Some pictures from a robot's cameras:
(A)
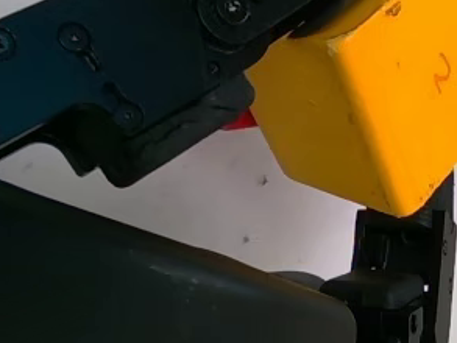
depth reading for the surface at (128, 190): 21.4 centimeters
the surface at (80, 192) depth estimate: 20.4 centimeters
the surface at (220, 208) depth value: 24.0 centimeters
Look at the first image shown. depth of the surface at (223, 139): 22.9 centimeters
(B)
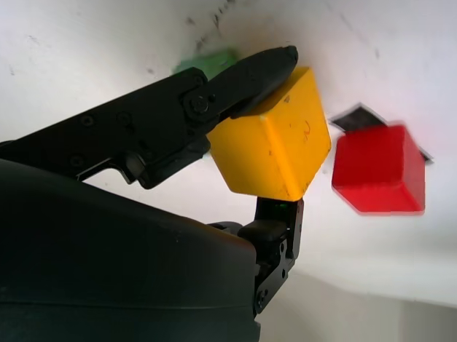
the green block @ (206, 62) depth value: 19.3 centimeters
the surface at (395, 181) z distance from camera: 17.1 centimeters
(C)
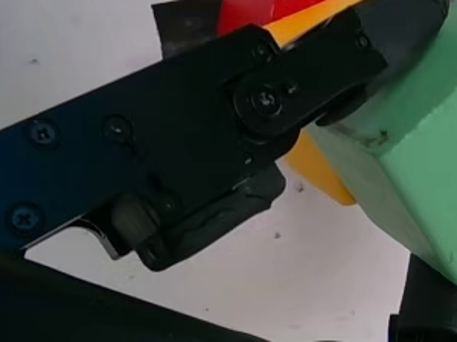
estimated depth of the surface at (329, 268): 30.4 centimeters
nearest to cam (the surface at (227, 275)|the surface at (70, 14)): the surface at (70, 14)
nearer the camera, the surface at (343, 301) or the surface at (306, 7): the surface at (306, 7)
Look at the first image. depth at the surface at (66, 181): 20.0 centimeters
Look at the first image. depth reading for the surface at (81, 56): 7.7 centimeters
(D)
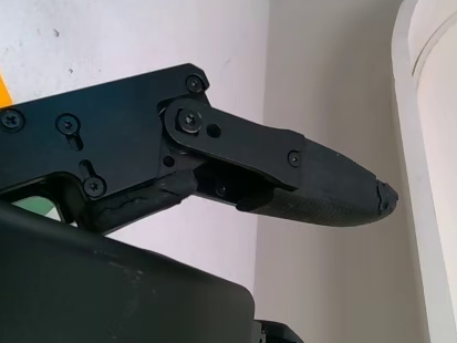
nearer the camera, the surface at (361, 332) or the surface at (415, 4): the surface at (361, 332)
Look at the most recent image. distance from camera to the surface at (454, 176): 91.1 centimeters
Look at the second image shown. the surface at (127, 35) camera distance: 19.4 centimeters
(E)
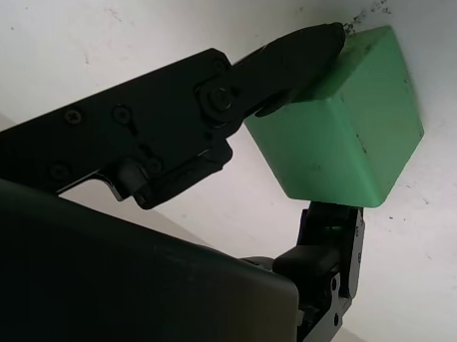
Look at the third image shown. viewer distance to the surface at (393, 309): 32.9 centimeters
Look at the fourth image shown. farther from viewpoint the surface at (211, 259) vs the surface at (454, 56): the surface at (454, 56)
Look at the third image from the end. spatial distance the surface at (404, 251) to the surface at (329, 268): 4.6 centimeters
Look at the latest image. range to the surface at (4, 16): 34.2 centimeters
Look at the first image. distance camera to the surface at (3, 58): 7.3 centimeters
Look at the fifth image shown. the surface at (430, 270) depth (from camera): 29.3 centimeters
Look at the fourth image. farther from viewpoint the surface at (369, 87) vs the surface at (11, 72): the surface at (369, 87)
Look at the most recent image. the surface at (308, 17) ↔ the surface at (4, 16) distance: 29.0 centimeters
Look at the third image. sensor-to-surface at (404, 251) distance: 31.7 centimeters
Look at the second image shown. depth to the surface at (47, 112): 35.3 centimeters
